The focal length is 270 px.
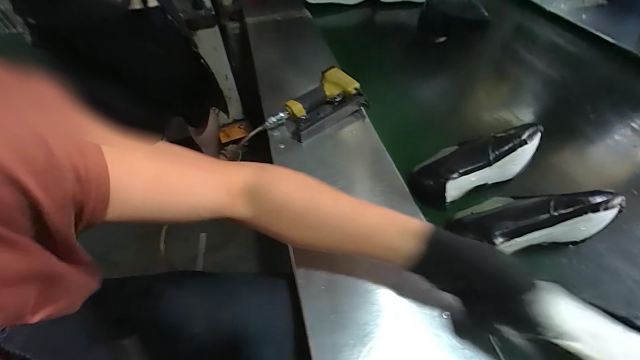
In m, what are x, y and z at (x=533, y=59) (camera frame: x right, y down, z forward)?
(1.174, -0.661, 1.501)

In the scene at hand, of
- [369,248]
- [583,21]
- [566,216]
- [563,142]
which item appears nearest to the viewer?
[369,248]

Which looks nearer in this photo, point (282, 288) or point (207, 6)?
point (282, 288)

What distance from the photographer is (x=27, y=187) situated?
0.496ft

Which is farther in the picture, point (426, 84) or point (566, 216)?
point (426, 84)

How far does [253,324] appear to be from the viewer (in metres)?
0.447

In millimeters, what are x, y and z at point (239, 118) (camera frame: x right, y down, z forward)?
(-452, -349, 1541)

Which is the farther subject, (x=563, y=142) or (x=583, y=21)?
(x=563, y=142)

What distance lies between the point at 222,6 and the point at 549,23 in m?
1.548

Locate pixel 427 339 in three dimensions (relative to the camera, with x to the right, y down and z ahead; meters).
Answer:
(0.135, 0.200, 0.343)

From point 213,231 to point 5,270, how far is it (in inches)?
38.73

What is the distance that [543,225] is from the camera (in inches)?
15.31

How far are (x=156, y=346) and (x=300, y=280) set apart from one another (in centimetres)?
23.3

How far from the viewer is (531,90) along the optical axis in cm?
163.0

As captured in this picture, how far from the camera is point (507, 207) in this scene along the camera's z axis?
1.387ft

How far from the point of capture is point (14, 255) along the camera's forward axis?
15.8 cm

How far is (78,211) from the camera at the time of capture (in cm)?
18.5

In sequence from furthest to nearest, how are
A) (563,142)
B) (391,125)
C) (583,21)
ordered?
(563,142) → (391,125) → (583,21)

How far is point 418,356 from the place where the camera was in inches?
13.17

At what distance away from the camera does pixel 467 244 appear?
287 mm

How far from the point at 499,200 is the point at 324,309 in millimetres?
326

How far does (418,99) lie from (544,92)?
0.871 meters

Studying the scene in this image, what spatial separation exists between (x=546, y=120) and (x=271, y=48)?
1.710 m
